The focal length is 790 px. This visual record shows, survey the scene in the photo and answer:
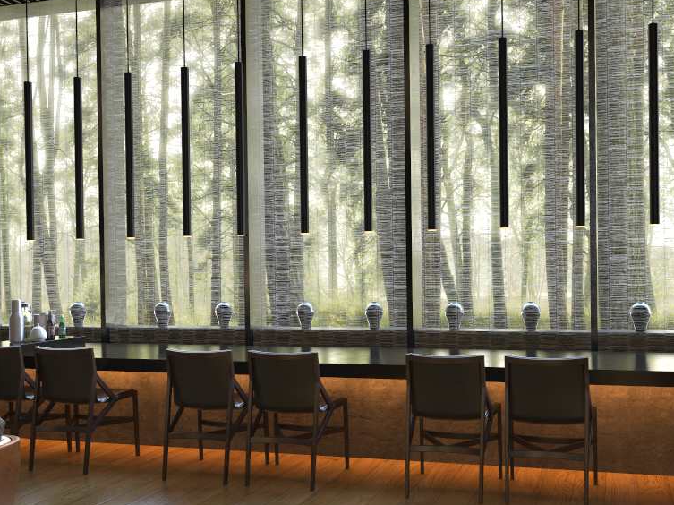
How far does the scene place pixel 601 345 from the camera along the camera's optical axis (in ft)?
20.2

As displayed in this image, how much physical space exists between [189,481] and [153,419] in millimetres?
1157

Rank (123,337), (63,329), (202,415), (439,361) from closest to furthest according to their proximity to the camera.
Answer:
1. (439,361)
2. (202,415)
3. (63,329)
4. (123,337)

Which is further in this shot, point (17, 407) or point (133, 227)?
point (133, 227)

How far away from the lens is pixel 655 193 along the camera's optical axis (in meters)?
4.89

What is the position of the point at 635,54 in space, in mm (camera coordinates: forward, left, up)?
(18239, -6964, 4618)

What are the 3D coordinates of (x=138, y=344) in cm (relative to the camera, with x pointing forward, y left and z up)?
(685, 169, -79)

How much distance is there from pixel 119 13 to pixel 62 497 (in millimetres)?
4997

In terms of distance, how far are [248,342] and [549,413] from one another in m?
3.40

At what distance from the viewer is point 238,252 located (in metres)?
21.6

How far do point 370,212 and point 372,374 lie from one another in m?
1.14

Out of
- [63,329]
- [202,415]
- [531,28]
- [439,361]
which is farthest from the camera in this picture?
[63,329]

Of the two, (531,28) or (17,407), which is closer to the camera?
(17,407)

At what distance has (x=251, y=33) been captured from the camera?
7221 millimetres

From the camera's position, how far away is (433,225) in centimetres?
537

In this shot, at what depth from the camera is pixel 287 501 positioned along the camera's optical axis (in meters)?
4.50

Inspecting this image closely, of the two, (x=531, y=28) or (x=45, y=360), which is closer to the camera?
(x=45, y=360)

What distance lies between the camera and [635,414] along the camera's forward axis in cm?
489

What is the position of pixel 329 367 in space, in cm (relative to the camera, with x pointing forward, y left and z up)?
(522, 5, -76)

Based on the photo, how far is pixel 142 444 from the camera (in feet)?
20.0

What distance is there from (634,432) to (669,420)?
8.9 inches

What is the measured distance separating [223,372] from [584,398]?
221cm

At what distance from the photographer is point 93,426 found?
5.32 m
